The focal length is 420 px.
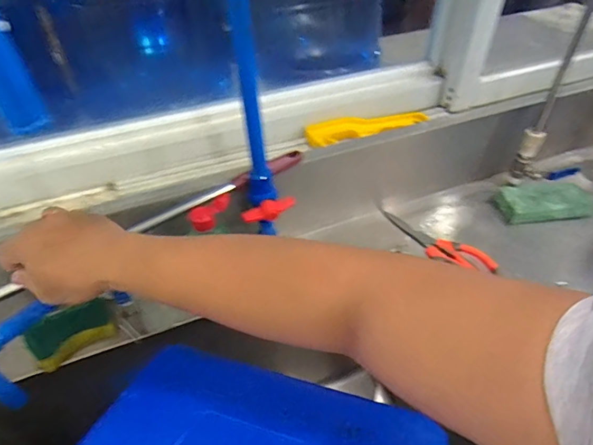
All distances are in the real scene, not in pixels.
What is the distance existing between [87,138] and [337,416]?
47.6 cm

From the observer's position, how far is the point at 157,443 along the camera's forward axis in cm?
35.8

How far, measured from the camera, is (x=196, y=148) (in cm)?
62.1

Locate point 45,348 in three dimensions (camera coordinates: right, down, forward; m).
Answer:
(-0.311, 0.157, 0.536)

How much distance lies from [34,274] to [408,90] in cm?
58.7

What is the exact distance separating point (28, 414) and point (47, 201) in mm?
285

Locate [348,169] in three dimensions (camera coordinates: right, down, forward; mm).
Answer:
(89, -91, 717)

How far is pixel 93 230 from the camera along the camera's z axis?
368 millimetres

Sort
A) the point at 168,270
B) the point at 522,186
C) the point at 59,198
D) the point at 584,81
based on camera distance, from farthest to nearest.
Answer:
the point at 584,81 > the point at 522,186 > the point at 59,198 > the point at 168,270

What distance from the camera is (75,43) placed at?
62.4 centimetres

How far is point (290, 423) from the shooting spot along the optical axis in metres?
0.36

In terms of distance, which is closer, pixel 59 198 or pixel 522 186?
pixel 59 198

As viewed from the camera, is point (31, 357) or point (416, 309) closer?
point (416, 309)

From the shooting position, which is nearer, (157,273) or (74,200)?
(157,273)

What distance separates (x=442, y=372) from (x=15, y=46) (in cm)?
68.3

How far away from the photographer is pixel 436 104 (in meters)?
0.72

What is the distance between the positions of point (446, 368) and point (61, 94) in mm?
668

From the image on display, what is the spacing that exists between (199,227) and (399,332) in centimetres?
32.6

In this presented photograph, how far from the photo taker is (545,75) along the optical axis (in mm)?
697

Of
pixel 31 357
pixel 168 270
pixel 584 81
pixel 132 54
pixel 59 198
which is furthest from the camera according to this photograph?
pixel 584 81

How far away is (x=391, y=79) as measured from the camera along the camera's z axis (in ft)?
2.25

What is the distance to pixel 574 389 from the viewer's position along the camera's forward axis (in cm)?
17.1

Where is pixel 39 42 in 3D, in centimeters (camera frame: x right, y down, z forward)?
(-36.3, -25.6, 61.3)
